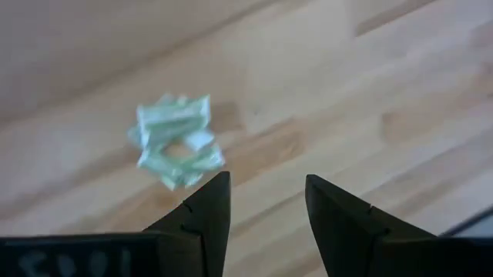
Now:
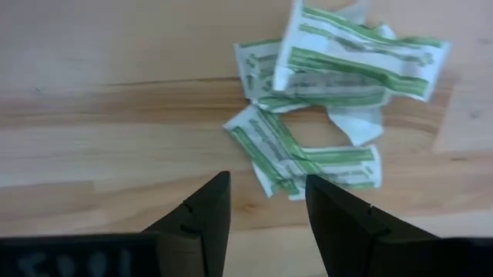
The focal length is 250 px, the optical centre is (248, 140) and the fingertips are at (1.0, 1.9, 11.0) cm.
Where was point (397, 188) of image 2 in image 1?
[239, 161]
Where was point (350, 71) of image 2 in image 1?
[176, 121]
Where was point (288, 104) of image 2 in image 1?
[159, 143]
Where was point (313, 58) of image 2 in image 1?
[157, 123]
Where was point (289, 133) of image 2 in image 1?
[168, 156]
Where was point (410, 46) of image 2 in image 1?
[193, 103]
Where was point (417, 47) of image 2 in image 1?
[196, 102]
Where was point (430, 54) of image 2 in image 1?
[202, 102]
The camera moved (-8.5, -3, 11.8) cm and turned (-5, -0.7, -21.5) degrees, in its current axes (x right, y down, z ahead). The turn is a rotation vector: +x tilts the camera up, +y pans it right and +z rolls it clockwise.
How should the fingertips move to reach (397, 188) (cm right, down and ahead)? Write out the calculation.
Match in image 1: (239, 161)
Lens distortion: small
Corrected for the turn = (239, 161) rotated by (5, 0.7, 21.5) degrees = (239, 135)
Disparity in x = 239 - 397 = -158 px
Pixels from centre = 239 - 248 = -9 px
Depth = (focal length * move right - pixels from centre * move ahead) / disparity = (250 * (-8.5) - (-9) * 11.8) / (-158) = (-2125 - (-106.2)) / (-158) = -2018.8 / (-158) = 12.8 cm
Right of the camera = (x - centre x) * depth / focal length = (397 - 248) * 12.8 / 250 = 7.6 cm
Down from the camera = (y - centre y) * depth / focal length = (188 - 140) * 12.8 / 250 = 2.5 cm
Offset = (right, down, depth) - fingertips = (7.6, 2.5, 12.8) - (1.0, 1.9, 11.0) = (6.6, 0.6, 1.8) cm
Between the fingers? no
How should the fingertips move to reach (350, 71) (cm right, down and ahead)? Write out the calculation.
Match in image 1: (176, 121)
Lens distortion: small
Corrected for the turn = (176, 121) rotated by (5, 0.7, 21.5) degrees = (194, 75)
Disparity in x = 194 - 350 = -156 px
Pixels from centre = 194 - 248 = -54 px
Depth = (focal length * move right - pixels from centre * move ahead) / disparity = (250 * (-8.5) - (-54) * 11.8) / (-156) = (-2125 - (-637.2)) / (-156) = -1487.8 / (-156) = 9.5 cm
Right of the camera = (x - centre x) * depth / focal length = (350 - 248) * 9.5 / 250 = 3.9 cm
Down from the camera = (y - centre y) * depth / focal length = (71 - 140) * 9.5 / 250 = -2.6 cm
Offset = (right, down, depth) - fingertips = (3.9, -2.6, 9.5) - (1.0, 1.9, 11.0) = (2.9, -4.5, -1.5) cm
Between the fingers? no
